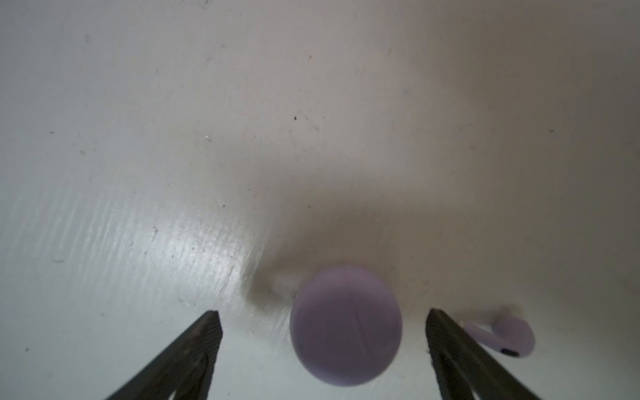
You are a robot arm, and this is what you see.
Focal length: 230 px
<question>Tell me if pixel 59,65 is nearer to the camera than 21 centimetres.</question>
<answer>yes</answer>
<question>how far away is pixel 551,35 from the blurred lavender case located at 346,328
Report lengths in centimetres. Reply in plain English.</question>
<answer>They're about 15.2 centimetres apart.</answer>
<question>Q: distance between pixel 311,91 and pixel 562,233? Report lengths in centimetres. Reply in plain English.</question>
<answer>Close to 13.8 centimetres.</answer>
